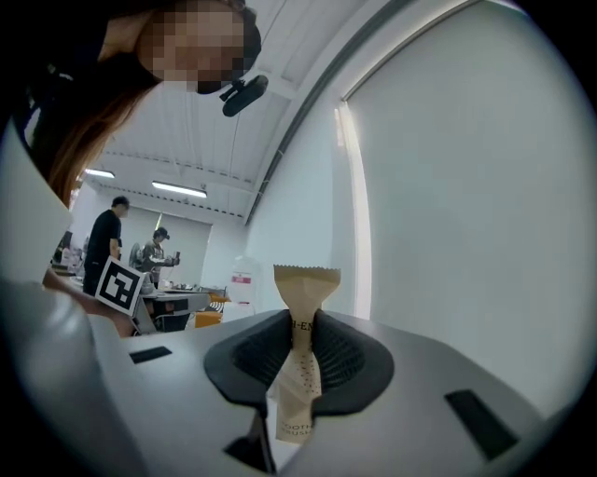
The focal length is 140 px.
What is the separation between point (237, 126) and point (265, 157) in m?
0.60

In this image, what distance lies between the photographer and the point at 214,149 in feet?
6.23

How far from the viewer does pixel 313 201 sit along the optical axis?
65.7 cm

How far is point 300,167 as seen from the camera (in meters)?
0.98

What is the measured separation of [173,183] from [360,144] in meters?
3.56

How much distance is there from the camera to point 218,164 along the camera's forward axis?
2231 mm

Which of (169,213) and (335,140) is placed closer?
(335,140)

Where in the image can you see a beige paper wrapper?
[301, 306]

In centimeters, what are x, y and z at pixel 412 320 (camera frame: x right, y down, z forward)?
(31.9, 22.9, 29.7)

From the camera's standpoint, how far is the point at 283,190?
1.31 meters

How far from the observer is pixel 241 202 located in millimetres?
3605

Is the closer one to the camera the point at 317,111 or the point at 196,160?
the point at 317,111

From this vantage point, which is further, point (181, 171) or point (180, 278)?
point (180, 278)

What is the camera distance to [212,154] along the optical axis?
1990 millimetres

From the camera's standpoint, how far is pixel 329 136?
2.197 ft

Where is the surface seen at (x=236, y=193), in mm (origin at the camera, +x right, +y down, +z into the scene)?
(-1522, -1122, 3183)

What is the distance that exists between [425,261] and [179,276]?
5238 millimetres

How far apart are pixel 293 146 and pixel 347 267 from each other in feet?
4.87
